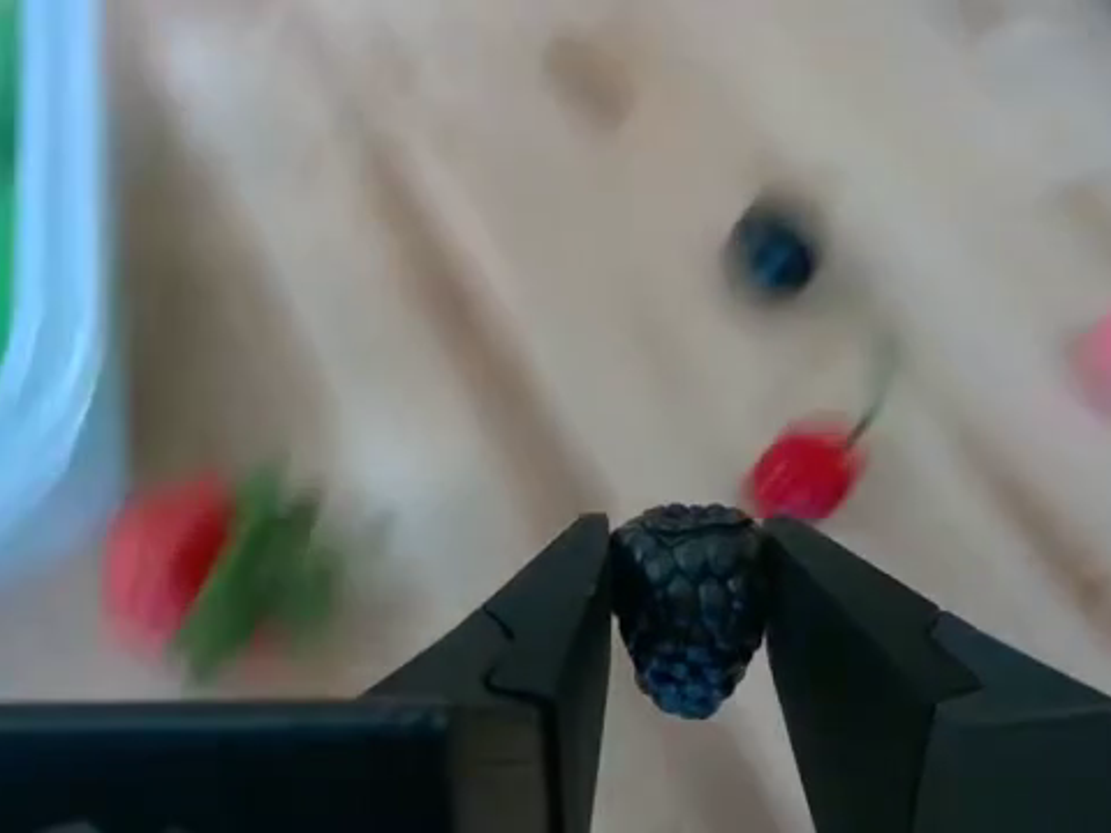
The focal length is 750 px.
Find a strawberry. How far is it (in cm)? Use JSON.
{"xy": [197, 563], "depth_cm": 12.4}
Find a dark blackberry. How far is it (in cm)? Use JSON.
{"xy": [690, 607], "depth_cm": 9.5}
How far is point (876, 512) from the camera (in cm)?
18.3
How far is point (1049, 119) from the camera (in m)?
0.277
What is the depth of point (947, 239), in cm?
23.8
